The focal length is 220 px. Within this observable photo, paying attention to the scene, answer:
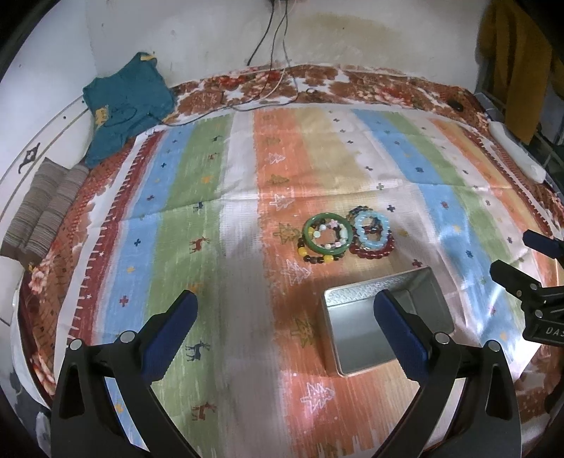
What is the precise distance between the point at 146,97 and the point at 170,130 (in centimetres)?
28.2

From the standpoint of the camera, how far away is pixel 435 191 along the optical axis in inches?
14.83

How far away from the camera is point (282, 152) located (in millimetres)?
455

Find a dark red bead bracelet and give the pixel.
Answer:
[374,252]

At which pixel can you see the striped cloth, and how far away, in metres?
[218, 247], 0.314 metres

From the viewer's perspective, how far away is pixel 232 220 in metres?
0.342

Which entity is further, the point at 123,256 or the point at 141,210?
the point at 141,210

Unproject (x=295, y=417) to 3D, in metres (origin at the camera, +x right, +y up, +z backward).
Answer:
(0.010, -0.201, -0.172)

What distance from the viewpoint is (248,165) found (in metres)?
0.432

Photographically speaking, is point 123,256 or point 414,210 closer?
point 123,256

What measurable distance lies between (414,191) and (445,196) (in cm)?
8.8

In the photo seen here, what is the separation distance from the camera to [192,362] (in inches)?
8.32

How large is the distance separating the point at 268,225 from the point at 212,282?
123 millimetres

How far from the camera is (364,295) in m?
0.245

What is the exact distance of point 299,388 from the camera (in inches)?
7.66

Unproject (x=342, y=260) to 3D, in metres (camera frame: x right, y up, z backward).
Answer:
(0.081, -0.041, -0.304)

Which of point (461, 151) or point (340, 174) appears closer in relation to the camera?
point (340, 174)

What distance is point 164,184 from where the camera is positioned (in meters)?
0.410

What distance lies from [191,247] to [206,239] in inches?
1.08
